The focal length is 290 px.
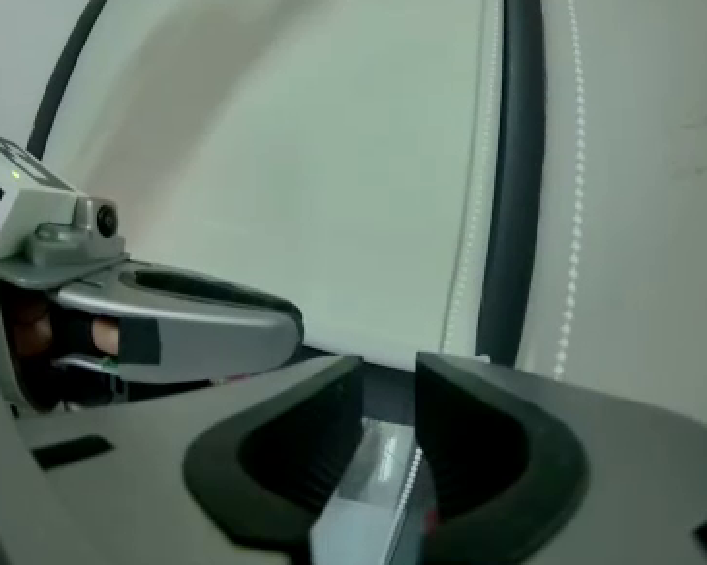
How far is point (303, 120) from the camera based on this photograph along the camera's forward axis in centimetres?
26.1

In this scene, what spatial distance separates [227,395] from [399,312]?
0.596ft

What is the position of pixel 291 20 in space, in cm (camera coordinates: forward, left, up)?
(26.3, 8.7, 31.2)

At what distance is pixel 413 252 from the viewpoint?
0.24 meters

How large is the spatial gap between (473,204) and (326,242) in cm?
13.2

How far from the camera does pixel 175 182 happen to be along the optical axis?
31.1 centimetres

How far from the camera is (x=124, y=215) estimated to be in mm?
339

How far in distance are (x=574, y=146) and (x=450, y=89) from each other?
5.07 inches

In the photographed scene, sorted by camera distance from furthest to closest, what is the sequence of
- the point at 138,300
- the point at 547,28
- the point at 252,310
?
the point at 547,28 → the point at 252,310 → the point at 138,300

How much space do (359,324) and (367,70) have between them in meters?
0.25

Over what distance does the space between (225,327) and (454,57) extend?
296mm

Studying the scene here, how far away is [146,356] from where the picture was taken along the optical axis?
107mm

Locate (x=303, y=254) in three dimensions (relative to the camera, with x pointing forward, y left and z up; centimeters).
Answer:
(26.5, 4.6, 2.5)

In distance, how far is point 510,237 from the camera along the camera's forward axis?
0.21m

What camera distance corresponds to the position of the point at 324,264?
260mm

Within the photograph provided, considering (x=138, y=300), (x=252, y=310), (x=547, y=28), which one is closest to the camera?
(x=138, y=300)

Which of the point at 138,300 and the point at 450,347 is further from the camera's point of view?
the point at 450,347

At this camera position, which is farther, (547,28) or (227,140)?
(227,140)

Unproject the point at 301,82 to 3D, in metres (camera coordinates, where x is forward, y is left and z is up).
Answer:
(0.261, 0.062, 0.208)

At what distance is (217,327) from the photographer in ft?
0.39

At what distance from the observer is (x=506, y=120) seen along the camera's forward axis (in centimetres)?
20.3

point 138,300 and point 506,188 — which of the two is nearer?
point 138,300
